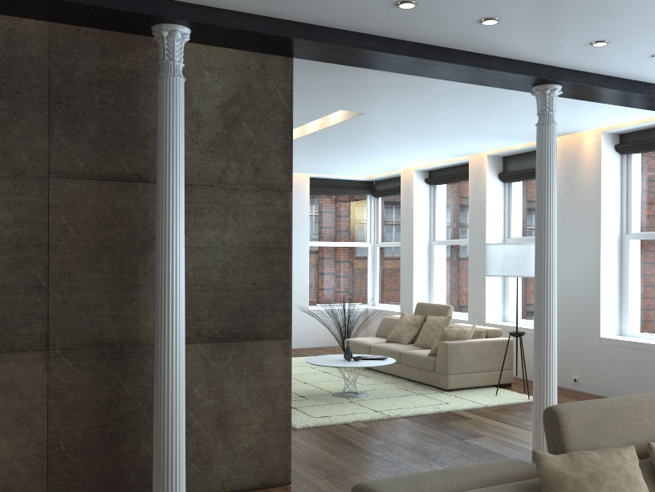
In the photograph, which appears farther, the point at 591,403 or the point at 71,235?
the point at 71,235

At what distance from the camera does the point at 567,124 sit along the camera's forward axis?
7580 millimetres

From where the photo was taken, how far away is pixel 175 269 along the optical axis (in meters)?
4.19

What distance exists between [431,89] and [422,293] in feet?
19.3

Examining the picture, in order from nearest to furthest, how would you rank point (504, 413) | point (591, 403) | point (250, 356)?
1. point (591, 403)
2. point (250, 356)
3. point (504, 413)

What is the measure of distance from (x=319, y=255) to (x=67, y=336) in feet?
28.6

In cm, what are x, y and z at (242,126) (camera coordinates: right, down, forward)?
(-55, -78, 471)

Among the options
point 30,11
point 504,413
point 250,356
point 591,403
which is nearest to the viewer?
point 591,403

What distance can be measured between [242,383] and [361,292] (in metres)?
8.58

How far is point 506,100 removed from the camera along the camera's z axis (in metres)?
6.51

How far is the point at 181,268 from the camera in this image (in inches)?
166

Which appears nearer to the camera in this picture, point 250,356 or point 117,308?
point 117,308

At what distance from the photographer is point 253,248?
473 centimetres

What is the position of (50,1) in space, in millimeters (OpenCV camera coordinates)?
(-1468, -1294, 3839)

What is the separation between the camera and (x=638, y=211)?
7991 millimetres

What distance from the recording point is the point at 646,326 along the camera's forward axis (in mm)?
7818

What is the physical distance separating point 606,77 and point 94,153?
12.8 feet

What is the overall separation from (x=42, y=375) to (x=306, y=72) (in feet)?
9.73

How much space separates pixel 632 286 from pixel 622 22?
440 cm

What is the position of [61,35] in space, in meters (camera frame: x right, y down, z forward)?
(-1.55, -1.23, 4.23)

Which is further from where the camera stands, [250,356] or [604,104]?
[604,104]

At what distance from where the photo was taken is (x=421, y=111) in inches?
276

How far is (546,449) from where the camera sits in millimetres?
5438
